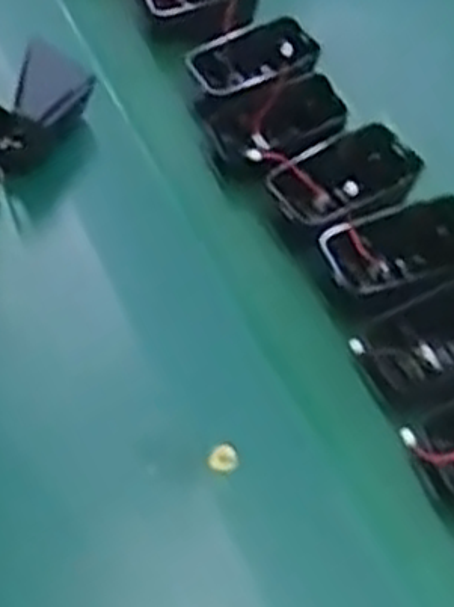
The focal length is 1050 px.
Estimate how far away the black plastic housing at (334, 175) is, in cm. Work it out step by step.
Opposite edges: (281, 216), (414, 150)
Physical size ~ 7.4 cm
Size in pixels = sqrt((414 - 281)**2 + (216 - 150)**2) = 148 px
Distance from the camera = focal length * physical size / size in pixels = 1050 * 7.4 / 148 = 52.5 cm
